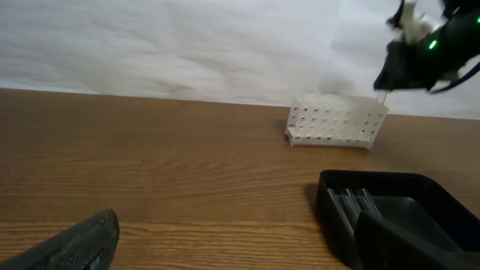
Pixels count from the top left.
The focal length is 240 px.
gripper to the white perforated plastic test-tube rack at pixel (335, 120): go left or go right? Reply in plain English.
From the hand's current position, the white perforated plastic test-tube rack at pixel (335, 120) is to the right.
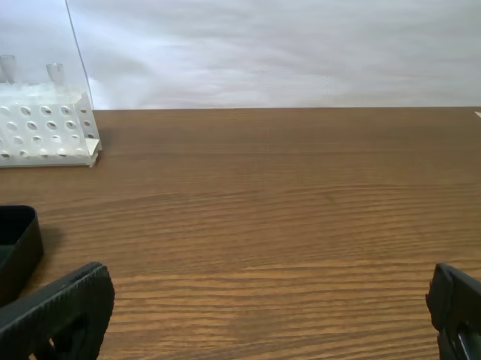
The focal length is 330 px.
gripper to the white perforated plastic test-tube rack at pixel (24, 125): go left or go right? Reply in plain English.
From the hand's current position, the white perforated plastic test-tube rack at pixel (24, 125) is to the left.
